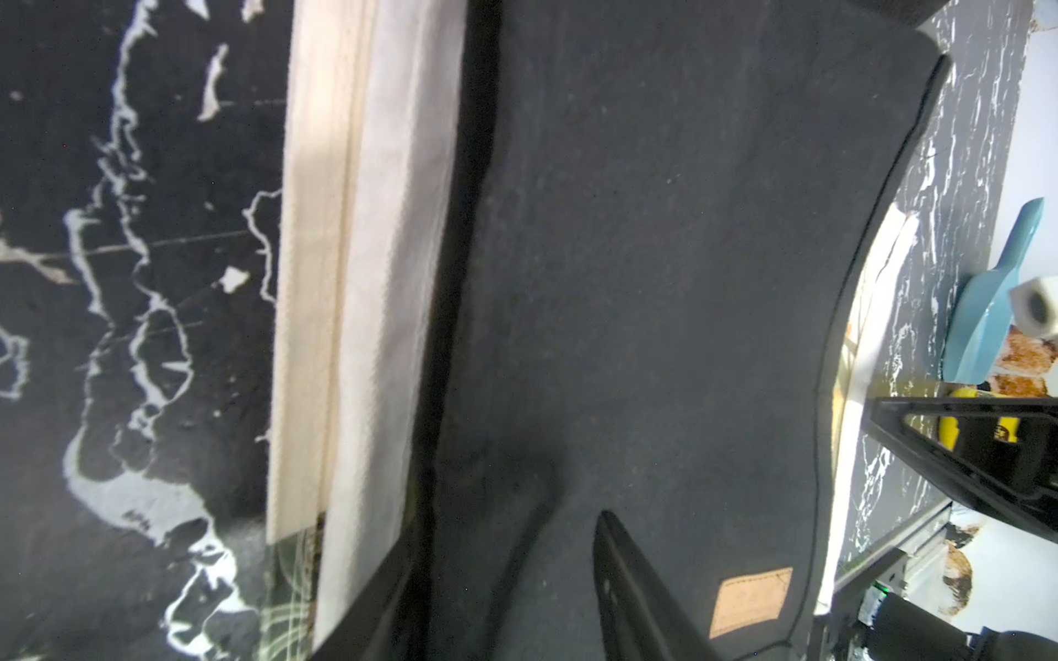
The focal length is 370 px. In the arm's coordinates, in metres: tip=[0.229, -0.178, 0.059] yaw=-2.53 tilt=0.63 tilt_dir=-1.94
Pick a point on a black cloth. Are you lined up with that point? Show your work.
Black cloth: pixel (707, 134)
Where the gripper would land if it went straight down: (452, 455)
Offset right in the image ≈ 0.062 m
Offset up in the image ≈ 0.098 m
Image right, in the arm's axes = (cos(yaw), sin(yaw)) = (cos(-2.53), sin(-2.53)) = (-0.819, -0.574)
Image up, in the arm's axes = (-sin(yaw), cos(yaw)) = (0.574, -0.819)
Move = offset right · image right + offset up · image up = 0.062 · (-0.819, -0.574) + 0.098 · (0.574, -0.819) = (0.005, -0.116) m
Goal = tip + move = (0.229, -0.178) + (0.005, -0.116) = (0.234, -0.294) m
Length of the move = √(0.005² + (-0.116)²) = 0.116 m
Lined up (within 0.02 m)? 0.116 ≥ 0.02, so no
